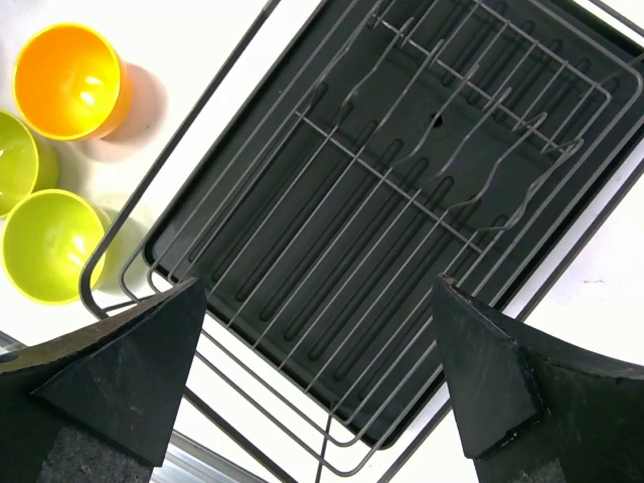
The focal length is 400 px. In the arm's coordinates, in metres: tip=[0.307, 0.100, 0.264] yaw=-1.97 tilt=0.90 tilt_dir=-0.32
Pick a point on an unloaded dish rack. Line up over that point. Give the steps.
Unloaded dish rack: pixel (302, 262)
Where the gripper would land: (352, 263)
Error right in the picture ≈ -0.046 m
Error up in the picture ≈ 0.002 m
Picture right, in the arm's axes = (cos(yaw), sin(yaw)) = (cos(-1.97), sin(-1.97)) = (-0.389, -0.921)
Picture up, in the arm's axes = (-sin(yaw), cos(yaw)) = (0.921, -0.389)
Move = error right × picture right + error up × picture up = -0.046 × (-0.389, -0.921) + 0.002 × (0.921, -0.389) = (0.020, 0.042) m
Goal = tip + move = (0.307, 0.100) + (0.020, 0.042) = (0.327, 0.142) m
Length of the move = √(0.020² + 0.042²) = 0.047 m
Lined up before moving (within 0.02 m)? 0.047 ≥ 0.02, so no
